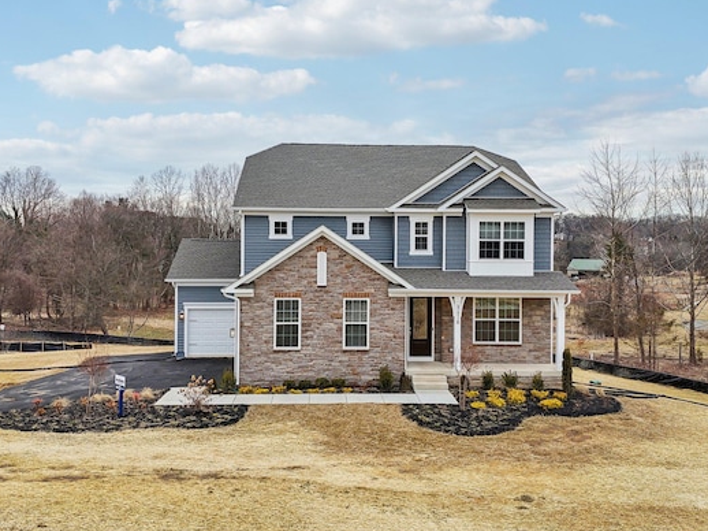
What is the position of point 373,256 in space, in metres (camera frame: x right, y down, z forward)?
(0.76, -0.34, 22.13)

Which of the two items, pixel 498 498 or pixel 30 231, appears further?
pixel 30 231

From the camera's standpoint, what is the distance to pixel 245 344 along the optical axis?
18.4 m

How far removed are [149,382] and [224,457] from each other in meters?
8.50

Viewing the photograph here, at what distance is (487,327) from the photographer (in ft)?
67.5

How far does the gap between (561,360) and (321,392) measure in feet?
29.5

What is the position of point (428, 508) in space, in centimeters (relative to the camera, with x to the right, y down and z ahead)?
(124, 404, 969)

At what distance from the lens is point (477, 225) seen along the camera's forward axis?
20639 mm

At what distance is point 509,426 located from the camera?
1484 cm

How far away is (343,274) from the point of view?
1849cm

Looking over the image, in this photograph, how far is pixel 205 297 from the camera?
23847 mm

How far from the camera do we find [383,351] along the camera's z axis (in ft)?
61.1

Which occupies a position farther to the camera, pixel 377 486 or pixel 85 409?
pixel 85 409

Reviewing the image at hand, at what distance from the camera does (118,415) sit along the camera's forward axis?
50.4 feet

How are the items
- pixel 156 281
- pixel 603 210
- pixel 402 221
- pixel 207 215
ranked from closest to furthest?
pixel 402 221, pixel 603 210, pixel 156 281, pixel 207 215

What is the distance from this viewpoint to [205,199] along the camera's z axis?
61.9 meters

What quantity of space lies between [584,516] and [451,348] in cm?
1133

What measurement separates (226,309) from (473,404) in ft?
38.3

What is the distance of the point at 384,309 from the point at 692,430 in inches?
353

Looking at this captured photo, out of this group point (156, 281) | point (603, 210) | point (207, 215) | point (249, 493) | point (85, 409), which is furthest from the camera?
point (207, 215)

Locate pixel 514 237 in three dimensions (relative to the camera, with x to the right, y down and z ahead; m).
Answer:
(5.72, -1.00, 20.64)

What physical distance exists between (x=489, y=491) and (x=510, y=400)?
22.9 feet

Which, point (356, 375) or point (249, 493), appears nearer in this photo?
point (249, 493)
